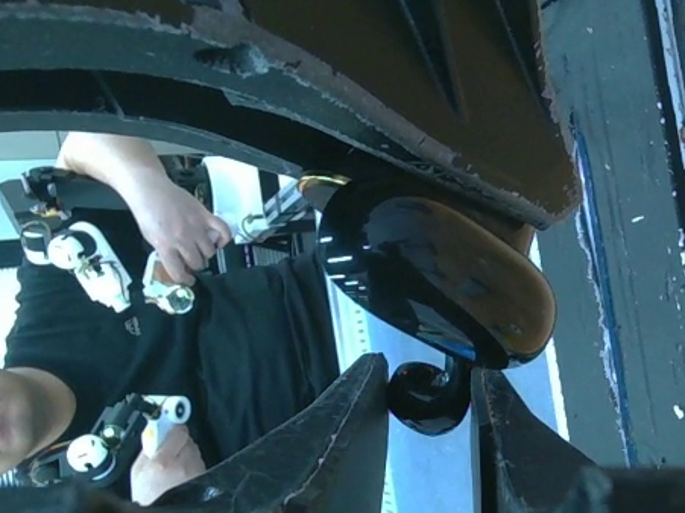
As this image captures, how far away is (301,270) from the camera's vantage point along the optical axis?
1.171 meters

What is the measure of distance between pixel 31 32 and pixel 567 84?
1.145 feet

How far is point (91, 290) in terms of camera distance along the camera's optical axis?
0.974 m

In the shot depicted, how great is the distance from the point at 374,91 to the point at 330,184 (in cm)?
2.4

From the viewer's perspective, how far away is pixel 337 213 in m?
0.110

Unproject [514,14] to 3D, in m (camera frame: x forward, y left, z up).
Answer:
(0.122, -0.033, 0.046)

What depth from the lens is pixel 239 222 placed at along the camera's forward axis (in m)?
1.026

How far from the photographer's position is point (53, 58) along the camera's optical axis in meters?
0.086

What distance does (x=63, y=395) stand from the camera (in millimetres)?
1052

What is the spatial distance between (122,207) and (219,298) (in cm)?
23.0

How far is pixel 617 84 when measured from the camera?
0.340 metres

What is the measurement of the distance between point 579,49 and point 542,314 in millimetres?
299

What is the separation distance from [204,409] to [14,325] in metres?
0.316

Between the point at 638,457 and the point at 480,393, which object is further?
the point at 638,457

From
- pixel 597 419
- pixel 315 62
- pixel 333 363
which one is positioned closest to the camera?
pixel 315 62

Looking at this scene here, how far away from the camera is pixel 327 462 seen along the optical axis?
0.086m

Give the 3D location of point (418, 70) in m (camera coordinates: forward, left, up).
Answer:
(0.112, -0.013, 0.031)

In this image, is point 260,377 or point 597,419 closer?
point 597,419

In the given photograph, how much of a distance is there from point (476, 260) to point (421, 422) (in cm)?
4.4

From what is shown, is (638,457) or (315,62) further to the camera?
(638,457)

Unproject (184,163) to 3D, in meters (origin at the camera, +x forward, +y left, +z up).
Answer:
(1.039, 0.229, 0.138)

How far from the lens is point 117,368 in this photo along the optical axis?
3.557 ft

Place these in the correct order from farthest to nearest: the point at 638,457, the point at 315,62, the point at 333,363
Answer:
the point at 333,363 > the point at 638,457 > the point at 315,62
